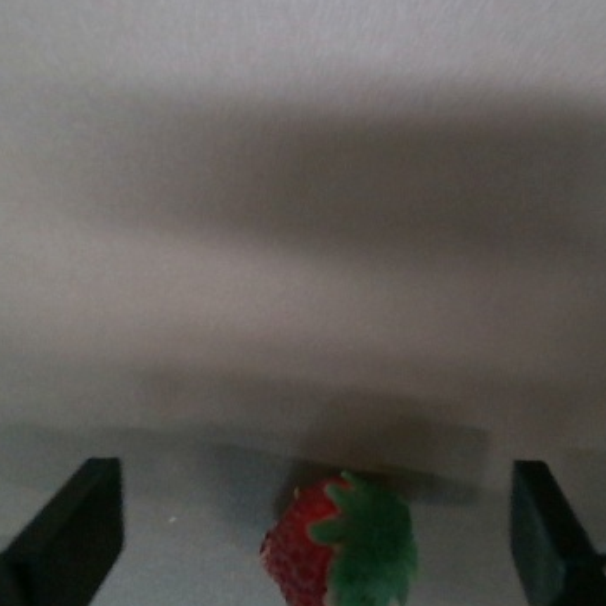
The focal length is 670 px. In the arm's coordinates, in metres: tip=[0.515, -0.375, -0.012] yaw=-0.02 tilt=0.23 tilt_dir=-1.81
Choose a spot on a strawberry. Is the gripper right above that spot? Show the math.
Strawberry: at (340, 554)
Where the gripper would land: (318, 475)
Offset right in the image ≈ 0.007 m
Offset up in the image ≈ 0.002 m
Image right, in the arm's axes = (cos(yaw), sin(yaw)) = (cos(-0.02), sin(-0.02)) = (1.000, -0.020)
Image up, in the arm's axes = (-sin(yaw), cos(yaw)) = (0.020, 1.000)
Move = offset right × image right + offset up × image up = 0.007 × (1.000, -0.020) + 0.002 × (0.020, 1.000) = (0.007, 0.002) m
New position = tip + move = (0.515, -0.375) + (0.007, 0.002) = (0.522, -0.373) m
Distance to move = √(0.007² + 0.002²) = 0.007 m
Lined up (within 0.02 m)? 0.007 < 0.02, so yes
